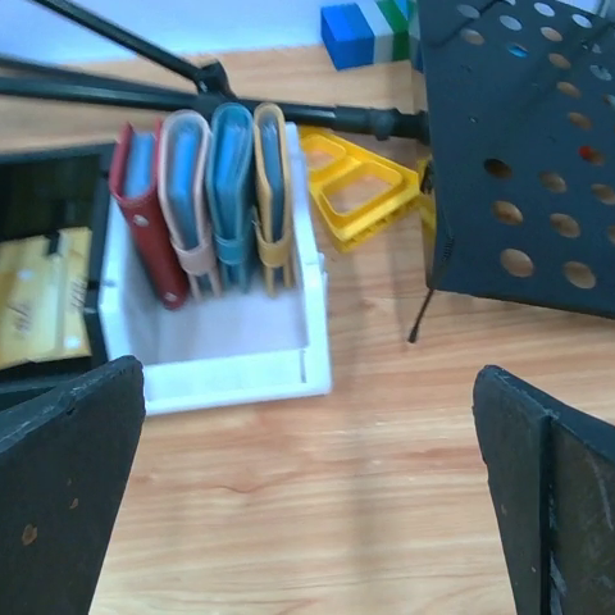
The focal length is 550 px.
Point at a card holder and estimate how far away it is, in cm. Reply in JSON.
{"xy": [185, 128], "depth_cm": 33.9}
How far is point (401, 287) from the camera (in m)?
0.40
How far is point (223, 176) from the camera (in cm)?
31.6
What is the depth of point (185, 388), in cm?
31.1
